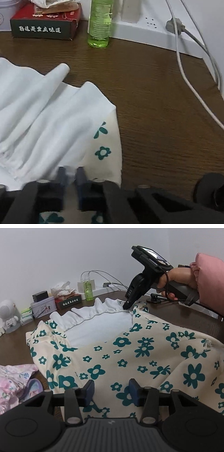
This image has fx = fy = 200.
Which one is less deep in the scene, the spot at column 201, row 216 or the brown wooden bench near column 154, row 102?

spot at column 201, row 216

Which one is less deep in the scene, the spot at column 97, row 38 or the spot at column 143, row 90?

spot at column 143, row 90

Which one is less deep in the scene, the spot at column 194, row 163 or the spot at column 188, row 116?

spot at column 194, row 163

Which one is less deep in the scene, the green spray bottle near column 100, row 16 or the spot at column 147, row 119?

spot at column 147, row 119

Guess how far the spot at column 219, row 111 is from the lens. Use cm.

27.1

Between the spot at column 188, row 116 and the brown wooden bench near column 154, row 102, what's the distance? Use cm.

4.8

Can you measure the spot at column 219, row 111 to the green spray bottle near column 100, row 16? Use cm.

22.1

